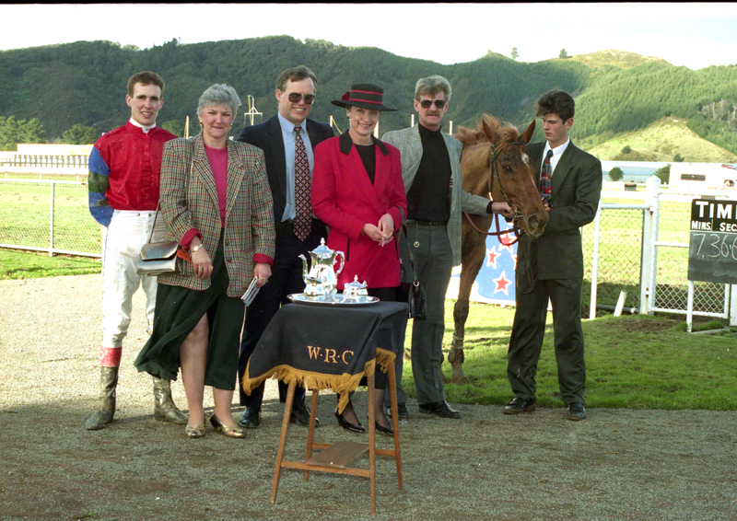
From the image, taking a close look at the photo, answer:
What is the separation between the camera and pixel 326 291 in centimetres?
389

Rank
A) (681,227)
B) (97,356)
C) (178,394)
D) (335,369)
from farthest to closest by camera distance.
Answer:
(681,227) → (97,356) → (178,394) → (335,369)

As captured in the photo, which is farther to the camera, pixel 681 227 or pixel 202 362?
pixel 681 227

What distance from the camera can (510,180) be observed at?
18.0ft

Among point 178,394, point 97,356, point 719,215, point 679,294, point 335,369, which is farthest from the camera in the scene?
point 679,294

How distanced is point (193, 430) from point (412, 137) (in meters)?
2.44

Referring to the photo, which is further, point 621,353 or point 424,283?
point 621,353

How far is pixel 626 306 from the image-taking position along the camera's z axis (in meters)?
11.0

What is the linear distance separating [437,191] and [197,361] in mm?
1980

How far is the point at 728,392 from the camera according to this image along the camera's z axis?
623cm

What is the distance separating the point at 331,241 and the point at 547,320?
5.97 meters

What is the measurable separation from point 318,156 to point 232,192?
1.86 ft

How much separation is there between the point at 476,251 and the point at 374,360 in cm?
301

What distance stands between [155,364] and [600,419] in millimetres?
3095

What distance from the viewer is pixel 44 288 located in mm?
11594

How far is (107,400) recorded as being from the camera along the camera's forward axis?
4918mm

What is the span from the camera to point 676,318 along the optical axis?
10.1 m

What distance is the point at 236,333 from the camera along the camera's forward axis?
4.79 m

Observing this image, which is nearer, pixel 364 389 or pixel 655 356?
pixel 364 389

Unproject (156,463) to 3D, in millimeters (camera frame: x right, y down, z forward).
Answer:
(-1159, 1109, 4188)

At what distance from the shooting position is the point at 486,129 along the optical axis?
6246mm

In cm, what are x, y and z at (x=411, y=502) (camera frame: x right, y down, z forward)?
(21, 117, 371)

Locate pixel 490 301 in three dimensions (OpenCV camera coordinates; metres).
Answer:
(1.75, 0.59, 10.98)
